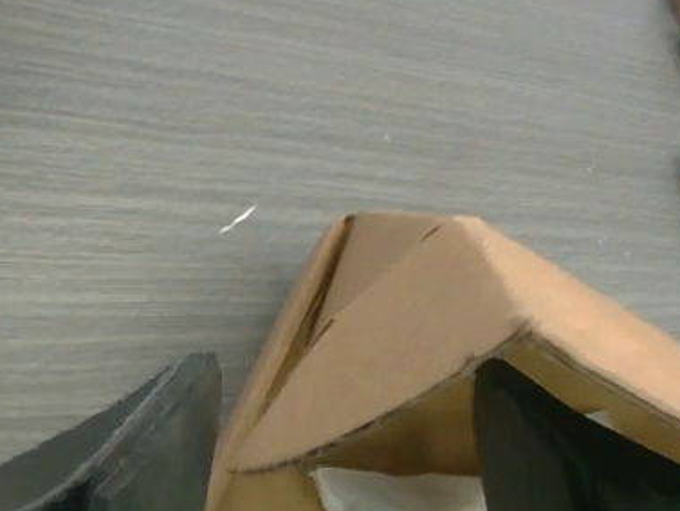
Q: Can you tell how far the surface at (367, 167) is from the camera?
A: 39.5 cm
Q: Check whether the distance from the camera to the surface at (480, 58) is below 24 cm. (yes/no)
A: No
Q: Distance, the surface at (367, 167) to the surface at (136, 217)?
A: 13.2 cm
